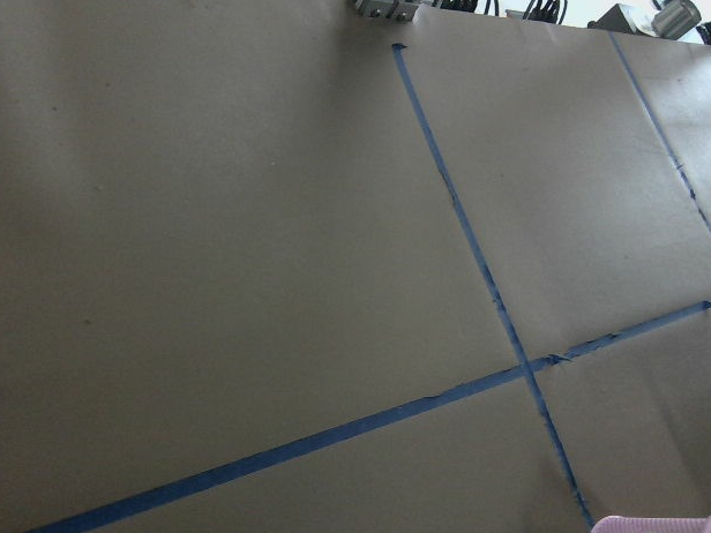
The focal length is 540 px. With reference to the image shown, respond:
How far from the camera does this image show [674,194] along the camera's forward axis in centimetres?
67.7

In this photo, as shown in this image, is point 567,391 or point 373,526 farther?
point 567,391

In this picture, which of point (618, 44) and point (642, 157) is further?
point (618, 44)

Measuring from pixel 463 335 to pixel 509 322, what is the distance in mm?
54

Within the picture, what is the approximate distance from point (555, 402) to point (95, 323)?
14.45 inches

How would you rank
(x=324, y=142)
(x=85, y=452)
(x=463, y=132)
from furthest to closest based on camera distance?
(x=463, y=132) > (x=324, y=142) > (x=85, y=452)

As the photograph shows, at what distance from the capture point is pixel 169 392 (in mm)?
330

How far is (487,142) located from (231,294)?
323 mm

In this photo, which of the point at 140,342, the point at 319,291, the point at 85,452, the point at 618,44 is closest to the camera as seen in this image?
the point at 85,452

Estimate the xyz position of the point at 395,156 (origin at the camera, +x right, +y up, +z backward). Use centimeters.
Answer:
(3.6, 10.0, -48.9)

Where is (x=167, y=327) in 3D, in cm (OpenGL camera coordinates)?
(-12.0, -3.9, -34.5)

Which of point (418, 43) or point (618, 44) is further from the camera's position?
point (618, 44)

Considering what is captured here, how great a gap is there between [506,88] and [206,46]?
334 mm

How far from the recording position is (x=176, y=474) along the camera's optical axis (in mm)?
315

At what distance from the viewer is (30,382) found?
0.987 ft

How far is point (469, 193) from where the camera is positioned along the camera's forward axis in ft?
1.685

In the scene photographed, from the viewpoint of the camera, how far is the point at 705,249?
65.9cm

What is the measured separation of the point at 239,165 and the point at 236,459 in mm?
214

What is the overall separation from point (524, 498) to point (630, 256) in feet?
1.017

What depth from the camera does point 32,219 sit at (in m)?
0.334

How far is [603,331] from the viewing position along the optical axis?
522 millimetres

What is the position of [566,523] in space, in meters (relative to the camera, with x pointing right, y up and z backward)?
(0.166, -0.202, -0.420)

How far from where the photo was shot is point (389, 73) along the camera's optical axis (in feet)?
1.731
